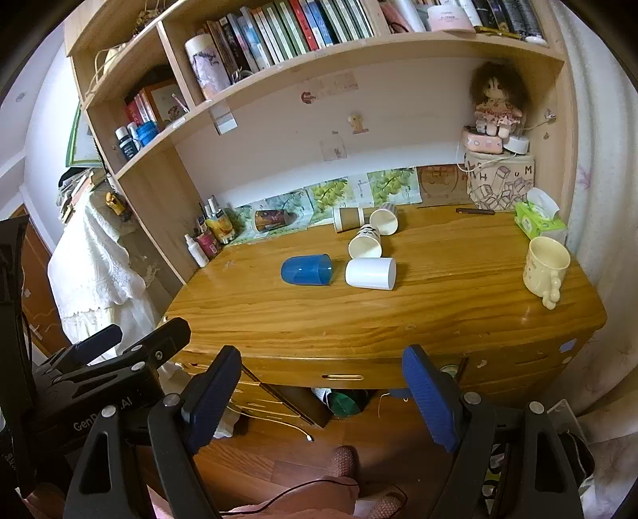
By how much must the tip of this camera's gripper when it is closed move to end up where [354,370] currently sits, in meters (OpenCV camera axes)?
(0.056, 0.125, 0.297)

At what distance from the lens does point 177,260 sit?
0.735 m

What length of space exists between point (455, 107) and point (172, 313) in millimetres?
1039

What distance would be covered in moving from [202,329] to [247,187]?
512 mm

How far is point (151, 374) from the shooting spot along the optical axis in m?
0.076

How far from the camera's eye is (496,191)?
49.8 cm

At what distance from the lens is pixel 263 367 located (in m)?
0.507

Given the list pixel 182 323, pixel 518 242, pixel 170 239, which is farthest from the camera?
pixel 170 239

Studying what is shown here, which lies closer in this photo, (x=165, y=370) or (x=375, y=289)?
(x=375, y=289)

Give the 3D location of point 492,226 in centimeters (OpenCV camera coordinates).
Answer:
(42.7, -13.8, 50.1)

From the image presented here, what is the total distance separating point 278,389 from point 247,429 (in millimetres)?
604

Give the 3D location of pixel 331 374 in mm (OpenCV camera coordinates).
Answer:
(16, 182, 459)

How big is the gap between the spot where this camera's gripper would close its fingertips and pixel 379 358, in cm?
27.3

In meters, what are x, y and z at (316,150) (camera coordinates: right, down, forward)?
(-0.020, -0.398, 0.673)

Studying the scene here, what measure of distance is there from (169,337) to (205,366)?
581 millimetres

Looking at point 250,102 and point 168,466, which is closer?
point 168,466

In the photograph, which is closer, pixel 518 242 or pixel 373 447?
pixel 518 242

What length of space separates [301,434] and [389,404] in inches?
16.50

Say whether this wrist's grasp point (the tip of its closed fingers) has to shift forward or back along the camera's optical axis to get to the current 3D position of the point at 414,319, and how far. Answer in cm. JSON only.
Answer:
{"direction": "forward", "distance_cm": 27.1}

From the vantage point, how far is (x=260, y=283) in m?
0.622

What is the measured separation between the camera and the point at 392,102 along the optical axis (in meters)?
0.523

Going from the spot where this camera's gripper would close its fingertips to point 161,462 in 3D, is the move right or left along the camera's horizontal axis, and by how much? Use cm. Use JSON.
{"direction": "left", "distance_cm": 4.6}

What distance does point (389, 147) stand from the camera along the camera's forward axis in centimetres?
62.1

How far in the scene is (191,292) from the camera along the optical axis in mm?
713

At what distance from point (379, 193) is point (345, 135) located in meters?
0.213

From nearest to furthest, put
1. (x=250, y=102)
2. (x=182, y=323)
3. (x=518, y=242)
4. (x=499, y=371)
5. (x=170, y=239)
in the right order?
(x=182, y=323) < (x=499, y=371) < (x=518, y=242) < (x=250, y=102) < (x=170, y=239)

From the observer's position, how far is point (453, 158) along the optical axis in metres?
0.592
